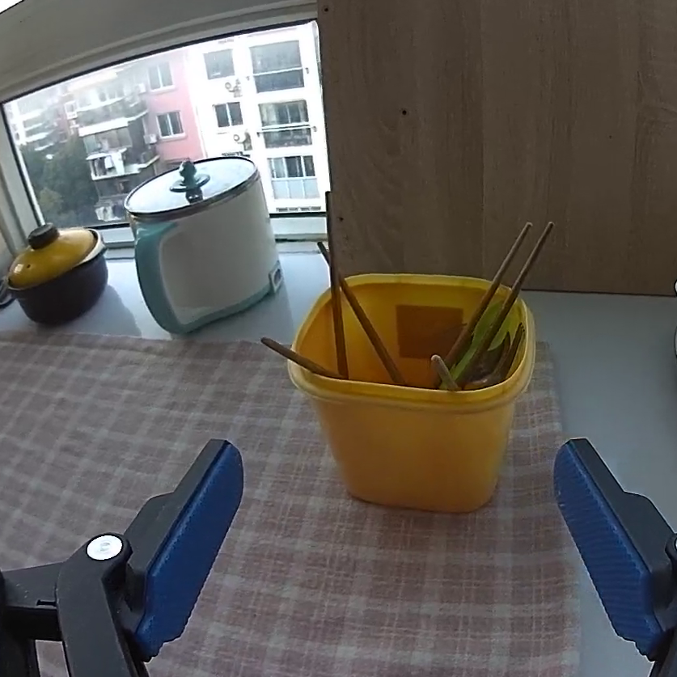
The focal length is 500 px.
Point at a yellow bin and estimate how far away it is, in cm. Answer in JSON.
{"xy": [410, 448], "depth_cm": 29.5}
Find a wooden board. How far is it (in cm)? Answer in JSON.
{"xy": [603, 86], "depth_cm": 45.3}
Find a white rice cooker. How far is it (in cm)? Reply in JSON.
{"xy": [204, 233], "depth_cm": 49.9}
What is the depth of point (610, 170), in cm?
49.4
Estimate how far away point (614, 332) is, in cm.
50.6
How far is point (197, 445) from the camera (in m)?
0.415
